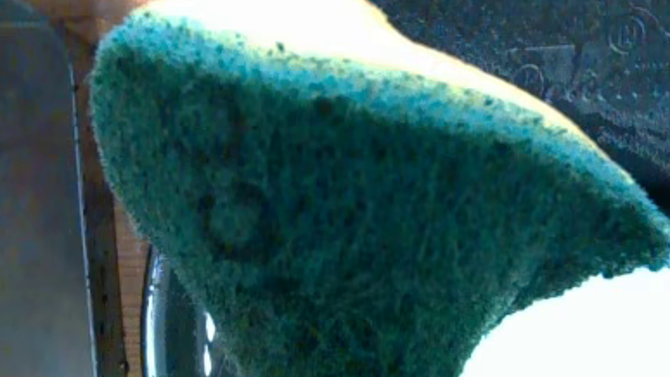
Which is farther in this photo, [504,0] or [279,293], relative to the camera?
[504,0]

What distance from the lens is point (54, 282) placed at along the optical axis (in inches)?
8.66

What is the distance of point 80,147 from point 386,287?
17.5cm

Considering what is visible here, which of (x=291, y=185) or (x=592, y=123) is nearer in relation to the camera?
(x=291, y=185)

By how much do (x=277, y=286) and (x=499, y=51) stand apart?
0.547ft

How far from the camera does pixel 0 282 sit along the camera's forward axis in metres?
0.220

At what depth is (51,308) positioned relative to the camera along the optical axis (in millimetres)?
222

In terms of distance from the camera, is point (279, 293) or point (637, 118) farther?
point (637, 118)

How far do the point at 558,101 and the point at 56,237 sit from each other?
0.646 feet

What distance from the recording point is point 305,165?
5.8 centimetres

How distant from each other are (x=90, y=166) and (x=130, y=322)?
0.066 metres

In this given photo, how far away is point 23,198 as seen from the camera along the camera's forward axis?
0.213 meters

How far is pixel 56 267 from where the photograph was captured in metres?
0.218

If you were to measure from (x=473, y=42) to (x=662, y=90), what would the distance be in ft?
0.247

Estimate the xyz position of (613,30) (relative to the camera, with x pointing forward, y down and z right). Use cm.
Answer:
(20.2, -5.9, 10.3)

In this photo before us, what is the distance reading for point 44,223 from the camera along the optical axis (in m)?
0.215

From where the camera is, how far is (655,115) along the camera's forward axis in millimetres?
210

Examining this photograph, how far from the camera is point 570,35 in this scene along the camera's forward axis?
0.203 m

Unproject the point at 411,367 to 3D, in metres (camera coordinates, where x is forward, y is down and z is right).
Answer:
(0.066, 0.021, 0.009)

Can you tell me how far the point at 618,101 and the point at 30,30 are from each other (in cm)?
21.8

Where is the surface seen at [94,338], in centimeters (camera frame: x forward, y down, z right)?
(22.1, 5.8, -9.3)
